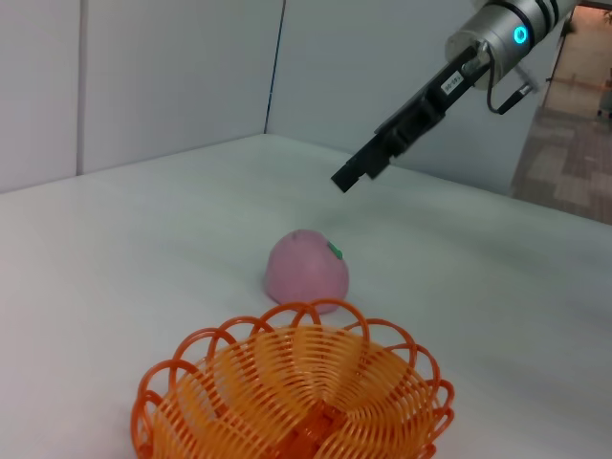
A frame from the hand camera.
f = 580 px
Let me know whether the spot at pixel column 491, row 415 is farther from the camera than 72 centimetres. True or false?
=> False
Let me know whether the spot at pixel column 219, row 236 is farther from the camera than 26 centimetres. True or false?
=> True
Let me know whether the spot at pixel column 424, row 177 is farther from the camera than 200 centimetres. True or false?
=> False
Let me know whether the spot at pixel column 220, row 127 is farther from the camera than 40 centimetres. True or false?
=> True
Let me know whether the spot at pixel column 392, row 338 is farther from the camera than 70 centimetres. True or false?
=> False
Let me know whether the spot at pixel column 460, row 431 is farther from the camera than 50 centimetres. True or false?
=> False
